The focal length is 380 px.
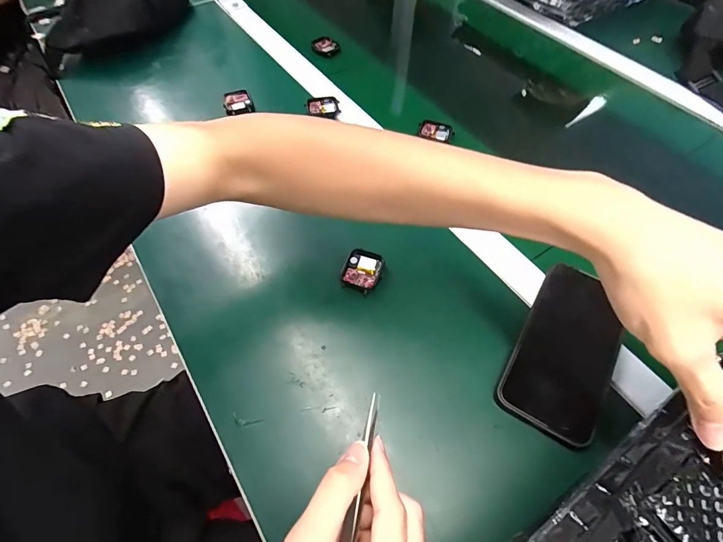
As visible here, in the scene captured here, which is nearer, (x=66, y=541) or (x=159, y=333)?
(x=66, y=541)

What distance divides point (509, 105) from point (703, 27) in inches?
23.46

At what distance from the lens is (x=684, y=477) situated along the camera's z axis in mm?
212

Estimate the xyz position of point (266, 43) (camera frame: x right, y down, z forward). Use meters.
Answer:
(-0.188, -0.450, 0.755)

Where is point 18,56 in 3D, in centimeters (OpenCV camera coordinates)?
(-87.6, -54.6, 97.1)

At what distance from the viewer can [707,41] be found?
1.885 ft

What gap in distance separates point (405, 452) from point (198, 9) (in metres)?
0.838

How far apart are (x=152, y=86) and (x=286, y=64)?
10.69 inches

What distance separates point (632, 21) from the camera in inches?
28.17

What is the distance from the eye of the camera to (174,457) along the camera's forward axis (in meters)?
0.446

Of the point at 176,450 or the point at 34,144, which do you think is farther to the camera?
the point at 176,450

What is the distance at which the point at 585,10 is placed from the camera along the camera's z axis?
674mm

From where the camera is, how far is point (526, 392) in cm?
32.1

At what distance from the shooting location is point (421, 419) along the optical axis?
12.54 inches

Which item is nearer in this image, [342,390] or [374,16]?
[342,390]

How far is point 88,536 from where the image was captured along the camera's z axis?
1.310ft

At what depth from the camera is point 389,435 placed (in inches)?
12.35

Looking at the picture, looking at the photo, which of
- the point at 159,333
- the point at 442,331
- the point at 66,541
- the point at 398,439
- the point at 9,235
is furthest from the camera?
the point at 159,333

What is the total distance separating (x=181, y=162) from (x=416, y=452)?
27.9 centimetres

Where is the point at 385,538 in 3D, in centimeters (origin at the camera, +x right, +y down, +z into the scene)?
(1.3, 14.8, 21.0)

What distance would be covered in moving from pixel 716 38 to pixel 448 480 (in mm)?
724

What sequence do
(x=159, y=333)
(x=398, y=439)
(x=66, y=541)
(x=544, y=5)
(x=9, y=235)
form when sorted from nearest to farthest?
(x=9, y=235) → (x=398, y=439) → (x=66, y=541) → (x=544, y=5) → (x=159, y=333)

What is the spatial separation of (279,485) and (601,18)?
0.910m
